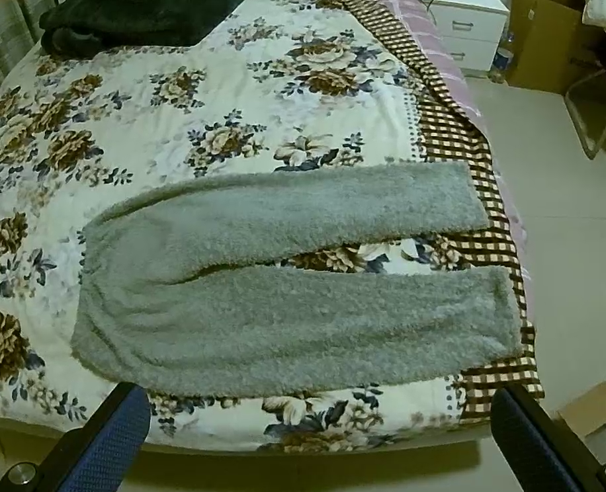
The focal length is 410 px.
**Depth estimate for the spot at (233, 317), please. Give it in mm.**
Approximately 730 mm.

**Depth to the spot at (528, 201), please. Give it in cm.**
Maybe 143.2 cm.

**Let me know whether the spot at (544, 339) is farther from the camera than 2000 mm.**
Nope

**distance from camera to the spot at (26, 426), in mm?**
Around 690 mm.

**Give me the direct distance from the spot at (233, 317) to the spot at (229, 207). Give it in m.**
0.247 m or so.

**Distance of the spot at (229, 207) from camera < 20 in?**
Nope

